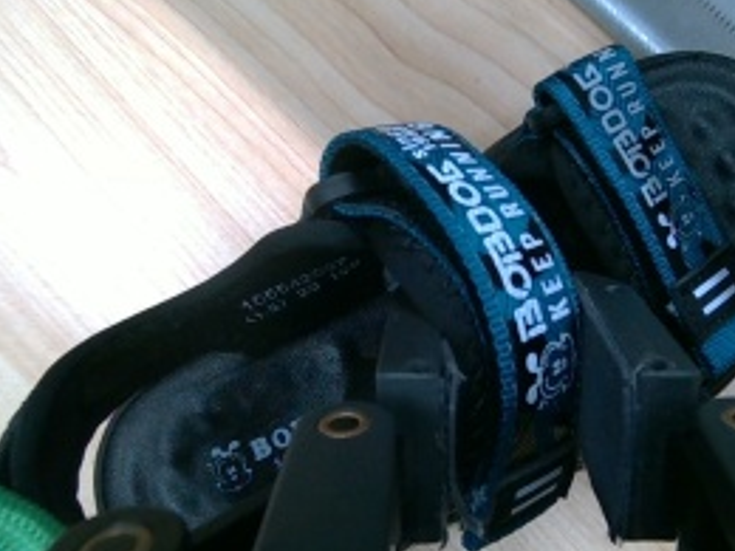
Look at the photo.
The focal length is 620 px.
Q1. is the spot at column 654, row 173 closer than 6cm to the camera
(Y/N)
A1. N

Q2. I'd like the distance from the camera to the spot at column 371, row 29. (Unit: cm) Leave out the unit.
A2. 19.1

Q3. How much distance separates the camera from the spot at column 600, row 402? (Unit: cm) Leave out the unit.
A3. 7.5

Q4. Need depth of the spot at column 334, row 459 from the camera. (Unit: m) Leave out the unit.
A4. 0.065

